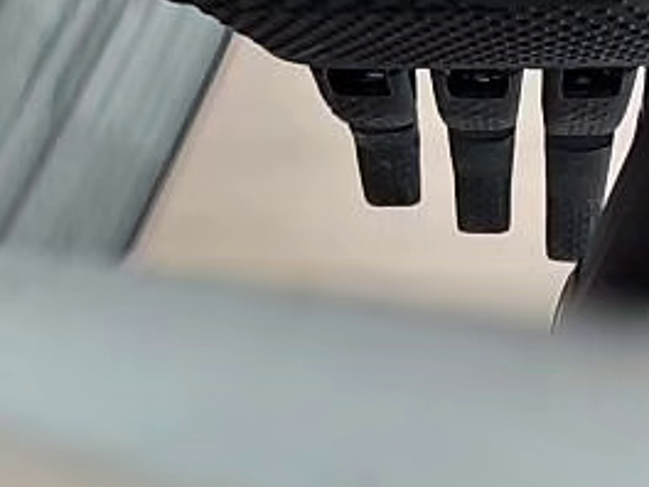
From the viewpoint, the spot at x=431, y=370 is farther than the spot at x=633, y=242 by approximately 6.5 centimetres.
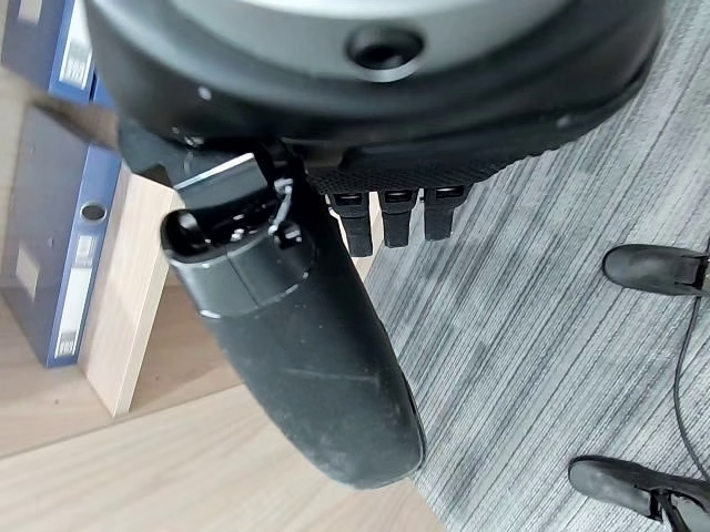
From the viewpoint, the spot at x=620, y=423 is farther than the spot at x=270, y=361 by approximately 46.2 centimetres.
